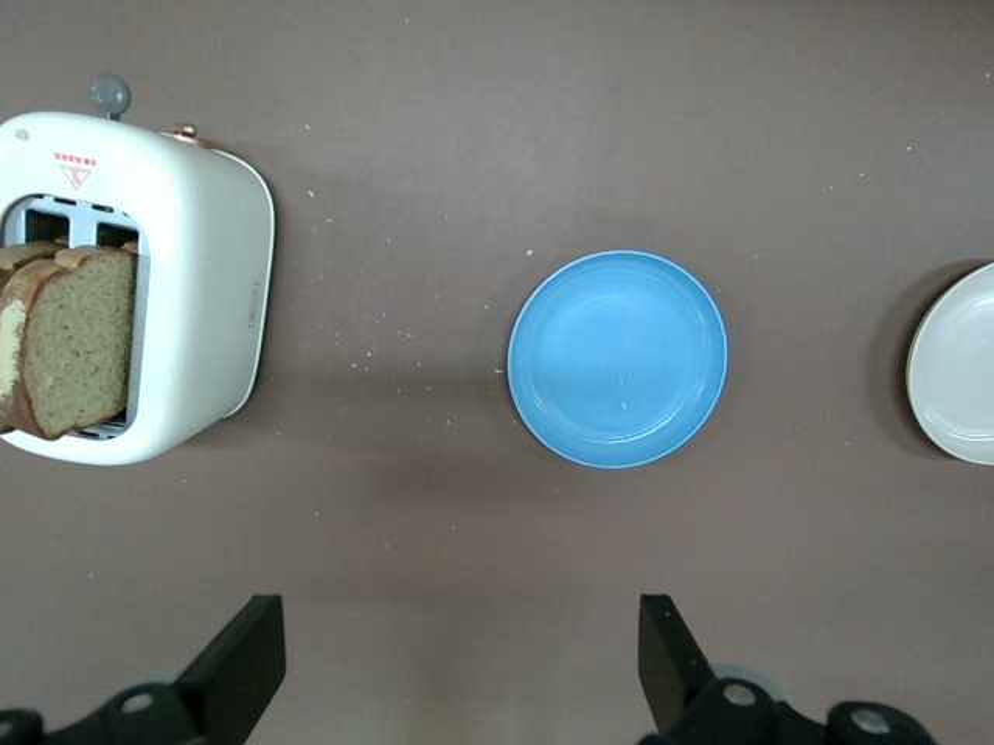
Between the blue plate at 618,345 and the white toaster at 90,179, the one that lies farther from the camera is the blue plate.
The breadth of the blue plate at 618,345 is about 0.20 meters.
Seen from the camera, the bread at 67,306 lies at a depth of 0.33 meters.
